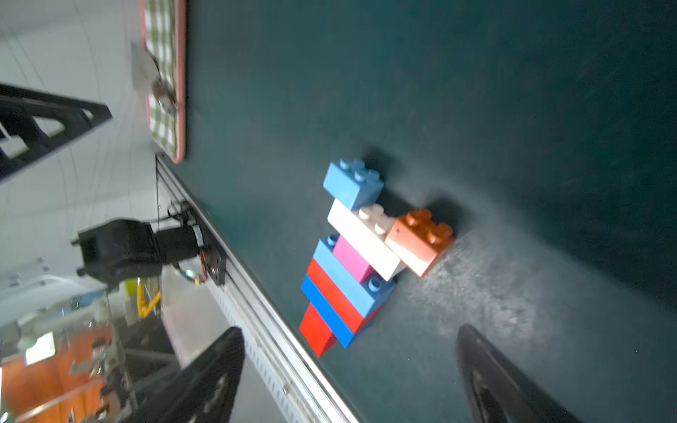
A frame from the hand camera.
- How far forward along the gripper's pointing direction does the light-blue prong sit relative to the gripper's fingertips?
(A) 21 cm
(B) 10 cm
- B
